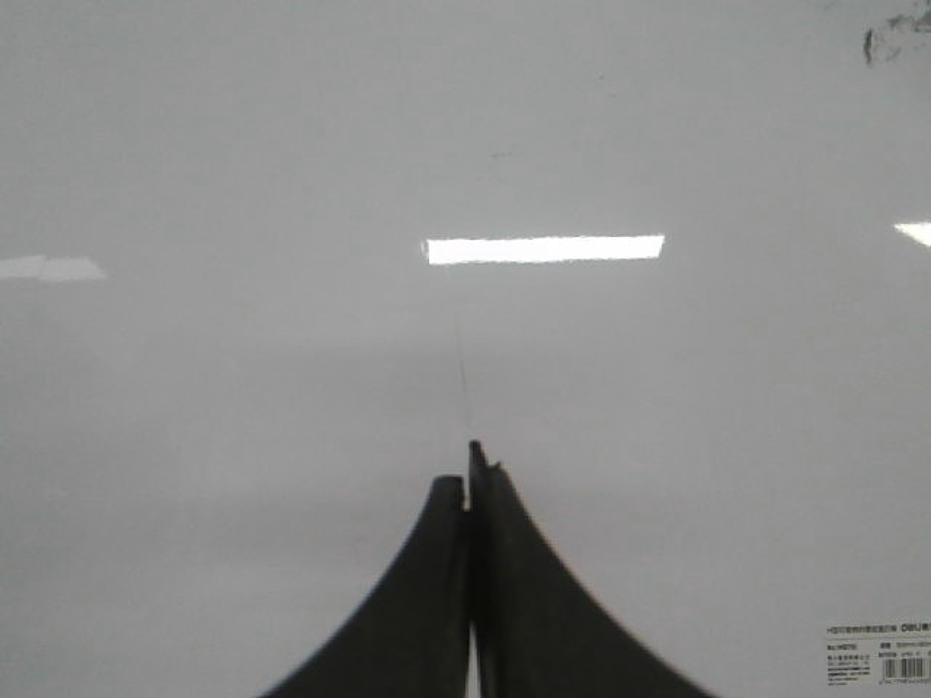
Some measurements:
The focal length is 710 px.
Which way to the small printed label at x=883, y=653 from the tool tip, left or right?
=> From what I can see, right.
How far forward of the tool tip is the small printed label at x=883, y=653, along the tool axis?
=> Something like 0.157 m.
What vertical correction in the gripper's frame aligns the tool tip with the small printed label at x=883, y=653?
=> Move the gripper 0.179 m down.
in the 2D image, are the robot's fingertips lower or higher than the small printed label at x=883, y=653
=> In the 2D image, the robot's fingertips appear higher than the small printed label at x=883, y=653.
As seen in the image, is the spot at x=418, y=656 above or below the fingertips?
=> The spot at x=418, y=656 appears below the fingertips in the image.
